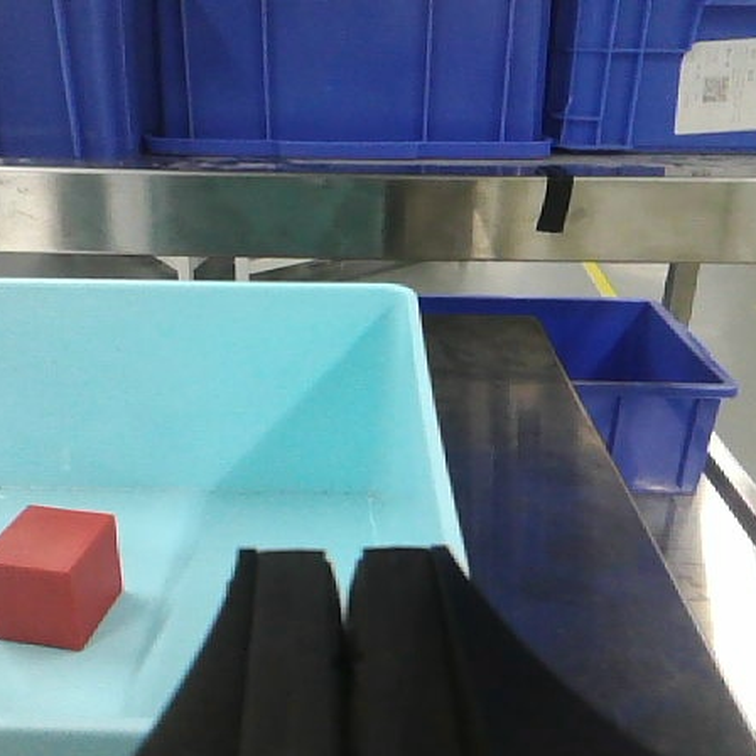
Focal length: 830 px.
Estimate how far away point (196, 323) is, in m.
0.355
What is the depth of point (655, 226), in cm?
56.4
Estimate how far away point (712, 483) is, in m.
1.197
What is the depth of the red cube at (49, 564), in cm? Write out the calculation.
Real size: about 4.6 cm
Opposite edges: (41, 644), (56, 508)
Apparent size = sqrt((56 - 41)^2 + (644 - 508)^2) = 137 px
Distance = focal length * real size / apparent size = 830 * 4.6 / 137 = 27.9 cm
